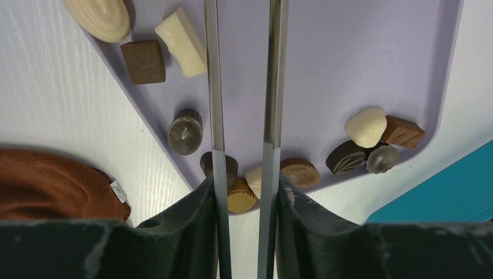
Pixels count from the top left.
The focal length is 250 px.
If the gripper picked up the dark square, would it bring it closer to the camera or farther from the camera to place it at the reddish-brown cloth at pixel (53,188)?
Answer: Farther
From the camera's view, to reach the dark square, which way must the reddish-brown cloth at pixel (53,188) travel horizontally?
Answer: Right
Is the dark square too wide to fit between the fingers when they open to 5 cm? True or false?
Answer: False
For a robot that picked up the dark square, which way would it carry it to reach the lilac tray at pixel (370,47), left or right in the frame?
Answer: Right
To get to the dark square, does the reddish-brown cloth at pixel (53,188) need to travel up or down in the frame?
Answer: Up
